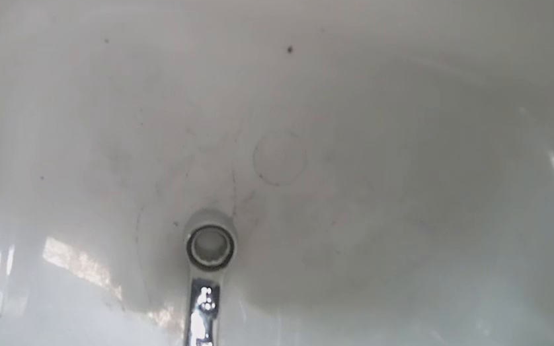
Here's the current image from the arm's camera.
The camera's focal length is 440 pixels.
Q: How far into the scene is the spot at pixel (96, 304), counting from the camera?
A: 11.6 centimeters or so.
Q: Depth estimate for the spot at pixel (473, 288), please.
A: Somewhere near 12.8 centimeters.
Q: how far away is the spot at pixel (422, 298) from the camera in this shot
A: Approximately 12.7 centimeters.
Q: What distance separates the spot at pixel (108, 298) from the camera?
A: The camera is 11.6 centimeters from the spot at pixel (108, 298).
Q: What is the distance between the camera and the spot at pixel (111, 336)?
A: Its depth is about 12.0 centimeters.
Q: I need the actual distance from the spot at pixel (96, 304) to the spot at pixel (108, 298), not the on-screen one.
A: I'd say 0.4 centimeters.
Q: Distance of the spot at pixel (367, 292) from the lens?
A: Its depth is about 12.5 centimeters.
